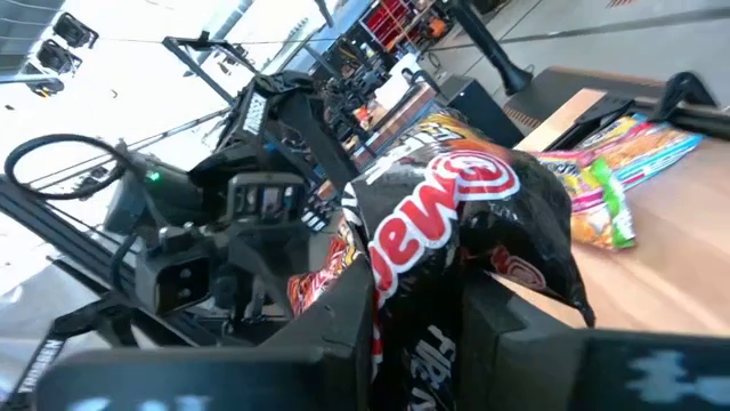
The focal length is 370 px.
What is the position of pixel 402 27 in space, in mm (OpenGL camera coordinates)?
(439, 2029, -4277)

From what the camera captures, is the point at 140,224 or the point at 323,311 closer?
the point at 323,311

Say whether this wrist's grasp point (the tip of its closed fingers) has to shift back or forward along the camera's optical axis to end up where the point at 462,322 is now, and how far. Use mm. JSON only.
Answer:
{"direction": "back", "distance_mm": 31}

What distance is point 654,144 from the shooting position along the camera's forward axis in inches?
15.97

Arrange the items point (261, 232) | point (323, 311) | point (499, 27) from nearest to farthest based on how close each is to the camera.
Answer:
point (323, 311) → point (261, 232) → point (499, 27)

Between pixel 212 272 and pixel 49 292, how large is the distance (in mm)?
1661

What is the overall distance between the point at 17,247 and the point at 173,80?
5.613 ft

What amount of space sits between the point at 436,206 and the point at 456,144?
0.085 feet

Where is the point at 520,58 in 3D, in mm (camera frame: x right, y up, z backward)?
(1402, 1297, -3307)

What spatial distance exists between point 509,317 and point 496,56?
2.879m

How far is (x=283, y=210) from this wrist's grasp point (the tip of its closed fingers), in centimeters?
19.0

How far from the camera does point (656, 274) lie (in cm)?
33.7

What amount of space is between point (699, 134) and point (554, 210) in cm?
42.5

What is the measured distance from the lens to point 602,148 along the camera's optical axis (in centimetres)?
44.5

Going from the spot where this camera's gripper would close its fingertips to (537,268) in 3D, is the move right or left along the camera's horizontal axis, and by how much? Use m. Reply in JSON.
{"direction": "right", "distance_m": 0.036}

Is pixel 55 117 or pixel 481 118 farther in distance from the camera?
pixel 55 117

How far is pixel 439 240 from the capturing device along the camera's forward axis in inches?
3.43

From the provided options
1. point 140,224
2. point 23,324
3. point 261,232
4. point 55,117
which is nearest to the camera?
point 261,232

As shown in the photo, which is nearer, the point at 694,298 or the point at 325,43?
the point at 694,298

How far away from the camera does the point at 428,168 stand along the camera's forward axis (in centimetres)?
9.7

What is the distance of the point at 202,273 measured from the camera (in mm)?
299

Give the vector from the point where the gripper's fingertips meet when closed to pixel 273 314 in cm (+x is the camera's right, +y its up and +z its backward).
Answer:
(-8.6, -7.3, -19.7)

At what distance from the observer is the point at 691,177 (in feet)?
1.232

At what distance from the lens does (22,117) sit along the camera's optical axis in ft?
7.440

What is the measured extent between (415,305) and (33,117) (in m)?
3.119

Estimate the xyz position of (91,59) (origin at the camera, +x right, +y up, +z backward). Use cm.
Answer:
(-185.5, 98.0, -250.6)

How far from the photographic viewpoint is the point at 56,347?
0.542 meters
